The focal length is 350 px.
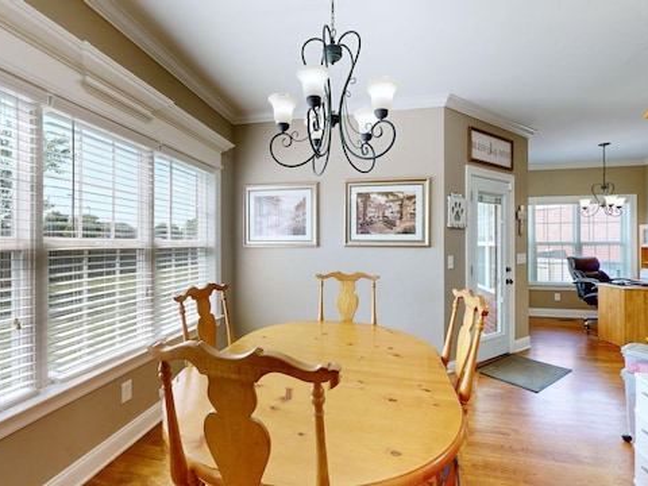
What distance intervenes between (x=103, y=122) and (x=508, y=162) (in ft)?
13.1

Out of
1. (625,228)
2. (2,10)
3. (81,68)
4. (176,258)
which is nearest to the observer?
(2,10)

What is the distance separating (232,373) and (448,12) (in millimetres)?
2339

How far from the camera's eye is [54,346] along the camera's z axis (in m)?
1.69

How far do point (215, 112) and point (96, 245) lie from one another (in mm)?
1857

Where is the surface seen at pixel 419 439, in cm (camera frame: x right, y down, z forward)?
(26, 55, 99)

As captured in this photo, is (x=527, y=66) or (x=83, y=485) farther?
(x=527, y=66)

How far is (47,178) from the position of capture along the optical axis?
167 centimetres

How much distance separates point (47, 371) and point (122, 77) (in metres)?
1.65

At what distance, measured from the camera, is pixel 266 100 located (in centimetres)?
330

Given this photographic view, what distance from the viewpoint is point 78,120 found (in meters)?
1.80

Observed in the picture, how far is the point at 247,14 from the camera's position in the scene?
6.75 ft

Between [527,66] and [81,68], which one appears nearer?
[81,68]

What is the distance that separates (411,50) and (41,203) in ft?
8.17

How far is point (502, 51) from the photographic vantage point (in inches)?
101

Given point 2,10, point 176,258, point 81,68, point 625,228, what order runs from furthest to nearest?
point 625,228
point 176,258
point 81,68
point 2,10

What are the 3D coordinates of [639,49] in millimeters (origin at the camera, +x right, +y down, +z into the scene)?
(2221, -1371, 2580)

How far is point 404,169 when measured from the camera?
11.1ft

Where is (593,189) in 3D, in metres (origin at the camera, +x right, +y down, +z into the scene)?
(4.50, -0.89, 6.08)

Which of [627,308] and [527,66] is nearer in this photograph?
[527,66]

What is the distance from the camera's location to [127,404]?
2159 millimetres

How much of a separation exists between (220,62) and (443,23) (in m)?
1.58

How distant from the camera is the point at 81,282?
1.87 meters
